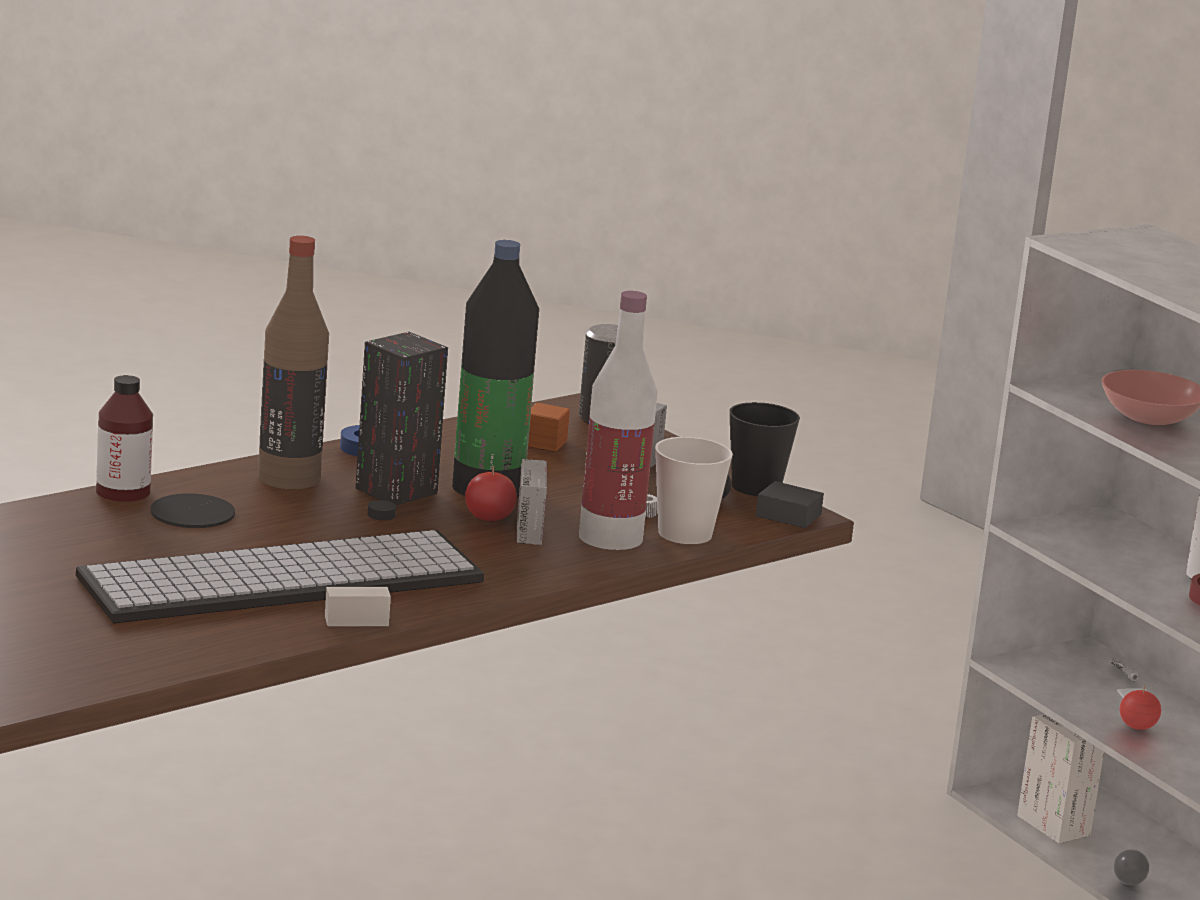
(1) From where this photo was taken, how far away is the cup at pixel (690, 487)? No need to be exact. Tell me briefly.
Solution: Roughly 3.5 metres.
(2) What's the range from the camera to the coaster at pixel (192, 510)? No need to be exact. Tell me briefly.
Solution: 3.5 metres from the camera.
(3) how far apart pixel (529, 497) and the coaster at pixel (192, 510)
No need to be exact. Tell me briefly.
Solution: About 0.4 metres.
(4) Kindly provide the distance between the cup at pixel (690, 487) and the bottle at pixel (294, 379). No need to be exact. Tell me briefly.
Solution: About 0.5 metres.
(5) How far from the camera would you say the bottle at pixel (294, 379) is? No need to be exact. Tell me briefly.
Solution: The depth is 3.6 metres.
(6) distance from camera to pixel (313, 307)? No need to be exact. Tell me briefly.
Solution: Around 3.6 metres.
